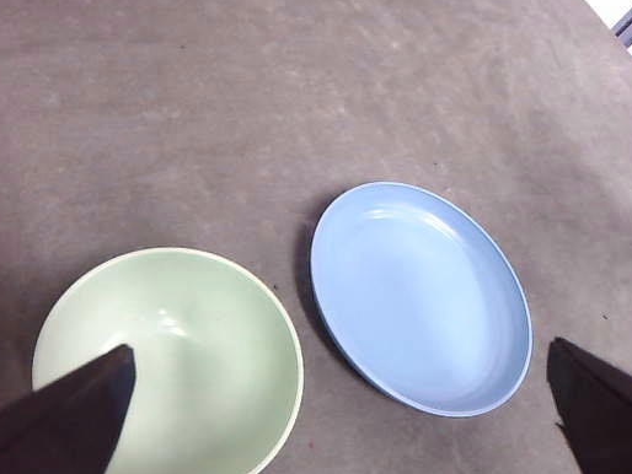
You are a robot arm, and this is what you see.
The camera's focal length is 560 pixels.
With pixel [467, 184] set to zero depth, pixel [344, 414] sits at -185mm.
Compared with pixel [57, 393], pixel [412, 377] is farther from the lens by 300mm.
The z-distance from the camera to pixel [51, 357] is 284mm.
